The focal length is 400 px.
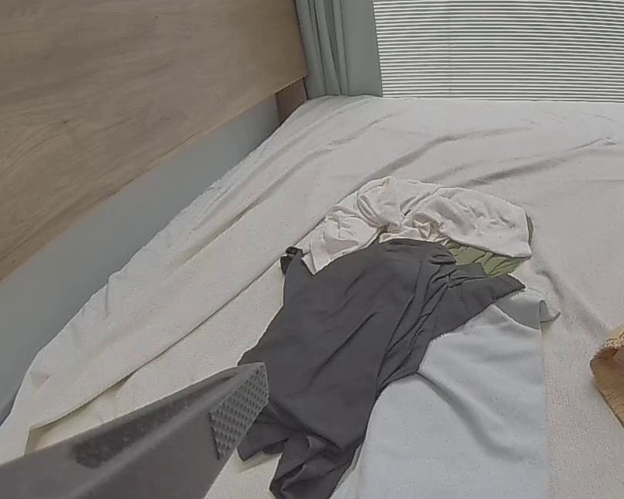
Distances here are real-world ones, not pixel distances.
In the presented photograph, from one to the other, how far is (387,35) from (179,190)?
3.100ft

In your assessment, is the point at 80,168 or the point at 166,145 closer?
the point at 80,168

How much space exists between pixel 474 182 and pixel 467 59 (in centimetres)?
79.9

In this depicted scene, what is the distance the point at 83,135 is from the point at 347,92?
98.3 cm

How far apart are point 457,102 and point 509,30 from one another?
354mm

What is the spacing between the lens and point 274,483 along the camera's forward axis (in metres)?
0.310

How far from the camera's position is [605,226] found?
1.722ft

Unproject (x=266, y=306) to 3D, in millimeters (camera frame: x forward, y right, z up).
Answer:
(533, -58, -73)

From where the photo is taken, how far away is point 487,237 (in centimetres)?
54.8

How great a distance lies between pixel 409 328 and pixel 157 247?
0.461 m

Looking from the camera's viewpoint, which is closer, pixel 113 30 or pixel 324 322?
pixel 324 322

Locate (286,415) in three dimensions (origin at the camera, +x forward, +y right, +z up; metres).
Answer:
(0.356, -0.027, -0.144)

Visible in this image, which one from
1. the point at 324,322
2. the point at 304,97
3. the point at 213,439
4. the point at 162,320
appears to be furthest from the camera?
the point at 304,97

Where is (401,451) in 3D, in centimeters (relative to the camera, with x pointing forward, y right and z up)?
(32.2, 6.5, -17.1)

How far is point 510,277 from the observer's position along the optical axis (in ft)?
1.492

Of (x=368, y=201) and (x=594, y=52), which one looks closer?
(x=368, y=201)

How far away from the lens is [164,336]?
0.517 metres

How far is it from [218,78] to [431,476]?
0.888m

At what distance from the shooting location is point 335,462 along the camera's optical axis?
0.325 m

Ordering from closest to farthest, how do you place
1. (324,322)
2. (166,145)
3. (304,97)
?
(324,322)
(166,145)
(304,97)

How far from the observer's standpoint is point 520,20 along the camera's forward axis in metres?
1.106

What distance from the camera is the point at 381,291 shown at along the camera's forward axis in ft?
1.526

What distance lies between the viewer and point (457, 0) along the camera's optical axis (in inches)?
45.20
